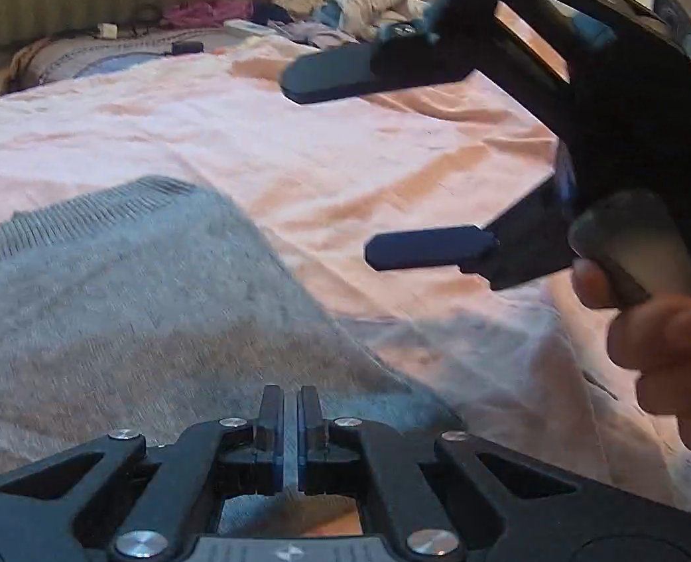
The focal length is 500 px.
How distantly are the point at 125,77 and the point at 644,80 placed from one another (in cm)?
66.3

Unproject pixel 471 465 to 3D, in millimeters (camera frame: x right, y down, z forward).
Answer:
(23, 33, 83)

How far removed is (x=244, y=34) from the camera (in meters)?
1.092

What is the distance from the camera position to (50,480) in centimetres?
7.2

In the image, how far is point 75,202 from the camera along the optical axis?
30.6 cm

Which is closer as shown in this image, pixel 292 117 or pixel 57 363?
pixel 57 363

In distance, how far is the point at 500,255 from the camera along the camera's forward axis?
0.185 m

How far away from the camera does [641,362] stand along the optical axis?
0.134m

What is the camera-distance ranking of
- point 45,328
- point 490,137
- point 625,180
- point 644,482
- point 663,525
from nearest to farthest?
1. point 663,525
2. point 625,180
3. point 644,482
4. point 45,328
5. point 490,137

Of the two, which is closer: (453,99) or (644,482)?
(644,482)

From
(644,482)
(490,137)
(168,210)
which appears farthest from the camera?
(490,137)

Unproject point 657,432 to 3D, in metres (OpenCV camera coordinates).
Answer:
(0.160, 0.075, 0.207)

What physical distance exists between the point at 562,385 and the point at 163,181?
0.952ft

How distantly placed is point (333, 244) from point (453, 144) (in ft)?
0.730

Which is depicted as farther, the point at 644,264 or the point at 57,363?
the point at 57,363

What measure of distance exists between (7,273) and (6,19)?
1.213 metres

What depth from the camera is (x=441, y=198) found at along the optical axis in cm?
37.6

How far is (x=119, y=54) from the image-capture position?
2.904 ft

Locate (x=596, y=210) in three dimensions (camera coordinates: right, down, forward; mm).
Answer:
(74, -20, 132)

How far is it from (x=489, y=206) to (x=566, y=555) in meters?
0.339

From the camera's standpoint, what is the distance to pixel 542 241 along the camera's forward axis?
0.558ft

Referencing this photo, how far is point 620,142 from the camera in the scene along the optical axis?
0.122 metres

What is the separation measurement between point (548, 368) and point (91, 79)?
675 millimetres
